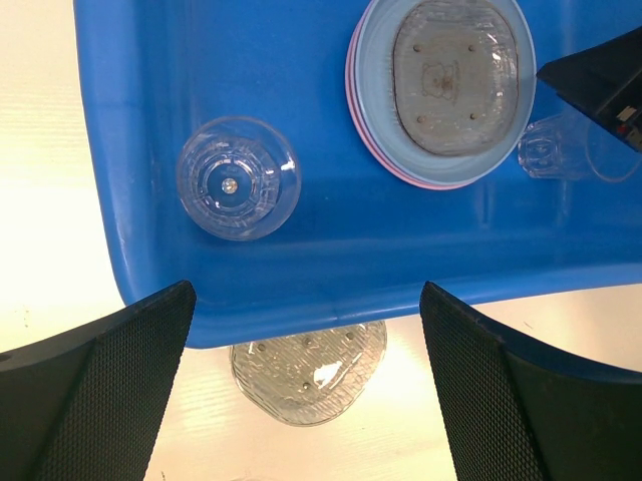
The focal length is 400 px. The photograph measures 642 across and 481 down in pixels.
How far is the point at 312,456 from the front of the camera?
1.310 ft

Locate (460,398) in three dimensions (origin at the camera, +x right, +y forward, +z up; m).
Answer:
(0.037, 0.104, -0.041)

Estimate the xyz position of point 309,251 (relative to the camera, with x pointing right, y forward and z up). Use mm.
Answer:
(-11, 376, -6)

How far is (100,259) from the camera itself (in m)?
0.322

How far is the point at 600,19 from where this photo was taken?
43.1 centimetres

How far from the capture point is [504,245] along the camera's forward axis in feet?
1.464

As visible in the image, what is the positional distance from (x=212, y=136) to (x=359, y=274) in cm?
19.8

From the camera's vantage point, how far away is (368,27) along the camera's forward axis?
33.0 cm

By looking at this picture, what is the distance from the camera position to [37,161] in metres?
0.302

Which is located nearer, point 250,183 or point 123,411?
point 123,411

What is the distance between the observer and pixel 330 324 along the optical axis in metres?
0.241

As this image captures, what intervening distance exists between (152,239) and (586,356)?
559 mm

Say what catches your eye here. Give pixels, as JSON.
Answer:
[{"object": "clear cup", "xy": [238, 178]}]

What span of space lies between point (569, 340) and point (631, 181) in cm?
21.2

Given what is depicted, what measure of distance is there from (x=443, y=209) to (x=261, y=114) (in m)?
0.215

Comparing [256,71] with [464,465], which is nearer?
[464,465]

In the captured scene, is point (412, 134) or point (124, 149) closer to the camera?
point (124, 149)

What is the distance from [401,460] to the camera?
435mm
